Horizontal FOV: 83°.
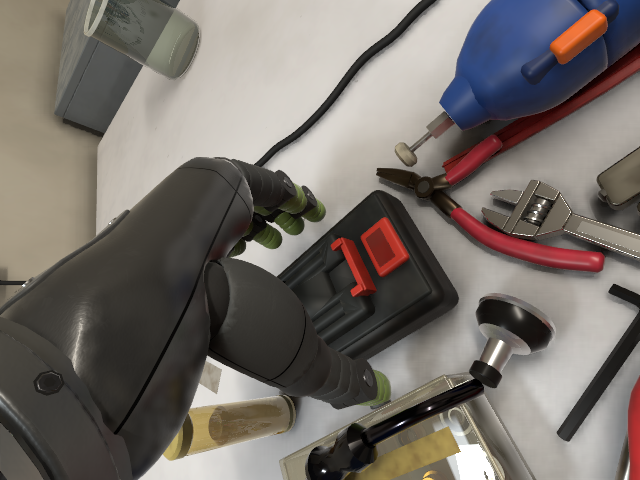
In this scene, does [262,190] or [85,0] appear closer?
[262,190]

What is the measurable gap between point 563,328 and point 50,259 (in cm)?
65.0

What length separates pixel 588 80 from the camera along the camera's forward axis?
14.8 cm

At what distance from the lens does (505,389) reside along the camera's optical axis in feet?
0.515

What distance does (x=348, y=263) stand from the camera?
0.181m

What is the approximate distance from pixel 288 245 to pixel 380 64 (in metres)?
0.143

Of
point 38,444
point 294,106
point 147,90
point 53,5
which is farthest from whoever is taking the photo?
point 53,5

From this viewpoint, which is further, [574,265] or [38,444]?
[574,265]

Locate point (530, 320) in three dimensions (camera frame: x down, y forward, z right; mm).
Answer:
(30, 134, 79)

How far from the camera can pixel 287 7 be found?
34.2cm

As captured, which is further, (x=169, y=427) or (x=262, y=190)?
(x=262, y=190)

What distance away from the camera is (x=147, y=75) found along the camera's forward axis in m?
0.593

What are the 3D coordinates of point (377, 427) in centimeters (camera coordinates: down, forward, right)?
(7.3, 14.1, 2.3)

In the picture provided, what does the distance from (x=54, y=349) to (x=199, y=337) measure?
2.8 cm

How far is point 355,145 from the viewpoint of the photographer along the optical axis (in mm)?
247

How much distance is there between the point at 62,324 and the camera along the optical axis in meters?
0.067

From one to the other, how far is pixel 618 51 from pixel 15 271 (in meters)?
0.667

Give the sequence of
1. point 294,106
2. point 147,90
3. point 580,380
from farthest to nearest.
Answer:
point 147,90
point 294,106
point 580,380

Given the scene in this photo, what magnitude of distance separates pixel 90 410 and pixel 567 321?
164mm

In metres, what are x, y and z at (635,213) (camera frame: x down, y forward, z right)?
(-0.010, 0.140, 0.122)

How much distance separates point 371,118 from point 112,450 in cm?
22.6

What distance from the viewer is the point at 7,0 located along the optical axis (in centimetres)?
80.4

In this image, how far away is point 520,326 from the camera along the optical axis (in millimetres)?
135
